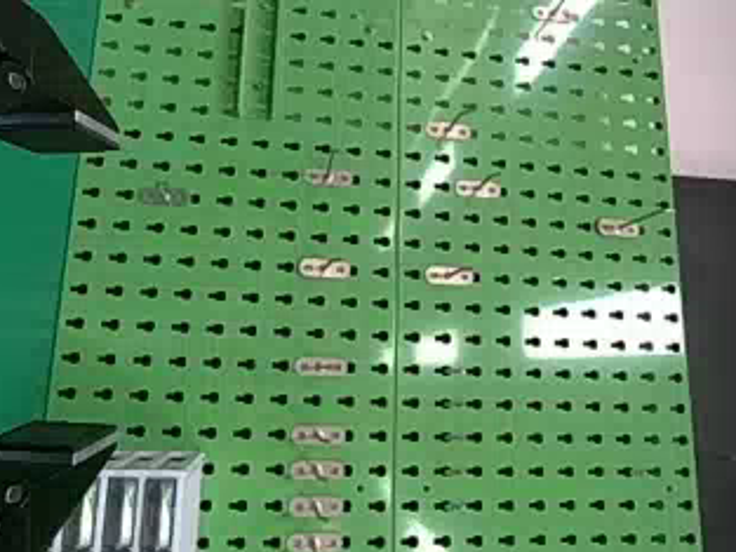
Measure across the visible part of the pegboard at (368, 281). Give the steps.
Physical size ~ 98.1 cm
Edges: (67, 281), (678, 281)
Size in the image = 678 - 67 = 611 px
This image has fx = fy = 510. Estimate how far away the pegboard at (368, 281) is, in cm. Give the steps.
Depth = focal length * physical size / size in the image = 510 * 98.1 / 611 = 81.9 cm
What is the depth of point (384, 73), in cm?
86.7
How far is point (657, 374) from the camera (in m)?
0.825
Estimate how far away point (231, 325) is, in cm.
75.6
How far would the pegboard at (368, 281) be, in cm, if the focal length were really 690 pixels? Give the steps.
Depth = focal length * physical size / size in the image = 690 * 98.1 / 611 = 110.8 cm
